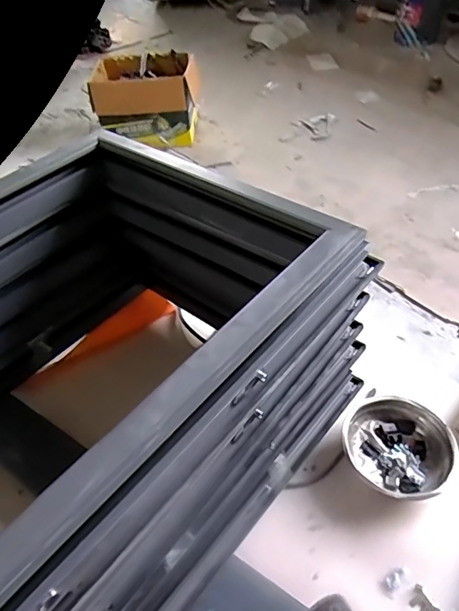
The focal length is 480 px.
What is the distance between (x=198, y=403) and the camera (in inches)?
17.66

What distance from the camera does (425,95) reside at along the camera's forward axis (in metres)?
1.951

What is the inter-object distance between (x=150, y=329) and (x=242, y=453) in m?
0.543

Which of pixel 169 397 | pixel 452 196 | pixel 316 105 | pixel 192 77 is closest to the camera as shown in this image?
pixel 169 397

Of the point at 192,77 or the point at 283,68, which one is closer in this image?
the point at 192,77

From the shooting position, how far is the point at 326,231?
23.88 inches

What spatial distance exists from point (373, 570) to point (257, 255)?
0.509 metres

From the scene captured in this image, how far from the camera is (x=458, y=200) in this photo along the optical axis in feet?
4.632

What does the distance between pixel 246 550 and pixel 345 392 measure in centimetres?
32.1

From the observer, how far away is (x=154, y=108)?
1.628m

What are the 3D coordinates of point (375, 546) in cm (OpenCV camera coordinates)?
(22.6, 37.4, 74.6)

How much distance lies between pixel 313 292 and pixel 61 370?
593 millimetres

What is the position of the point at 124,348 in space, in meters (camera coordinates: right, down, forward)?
(-0.222, 0.091, 1.018)

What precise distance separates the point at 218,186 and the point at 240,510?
1.557 ft

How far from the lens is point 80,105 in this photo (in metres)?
2.029

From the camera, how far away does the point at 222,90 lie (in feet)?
6.812

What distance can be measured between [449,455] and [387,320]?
1.154 ft

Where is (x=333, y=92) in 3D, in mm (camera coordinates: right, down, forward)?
(441, -898, 2032)

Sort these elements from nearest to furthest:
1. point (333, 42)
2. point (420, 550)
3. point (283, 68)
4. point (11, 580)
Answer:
point (11, 580)
point (420, 550)
point (283, 68)
point (333, 42)

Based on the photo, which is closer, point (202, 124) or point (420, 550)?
point (420, 550)

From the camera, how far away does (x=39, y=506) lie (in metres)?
0.374

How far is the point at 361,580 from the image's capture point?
0.721 meters

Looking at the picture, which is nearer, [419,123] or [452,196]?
[452,196]
